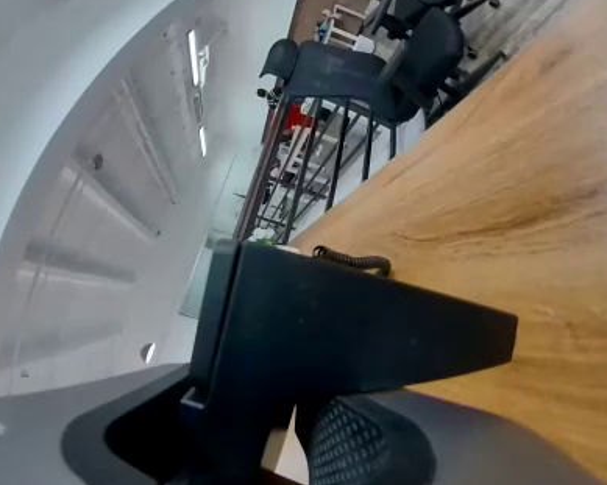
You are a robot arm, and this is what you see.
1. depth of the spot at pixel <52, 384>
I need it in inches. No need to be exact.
Approximately 92 inches.
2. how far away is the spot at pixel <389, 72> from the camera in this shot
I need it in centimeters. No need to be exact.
Approximately 86 centimeters.
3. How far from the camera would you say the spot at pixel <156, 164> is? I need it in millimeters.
Approximately 4431 millimeters.
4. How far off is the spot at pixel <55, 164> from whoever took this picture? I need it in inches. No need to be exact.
Approximately 33 inches.
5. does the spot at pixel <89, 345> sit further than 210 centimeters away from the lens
Yes.
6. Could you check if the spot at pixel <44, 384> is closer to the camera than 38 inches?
No.
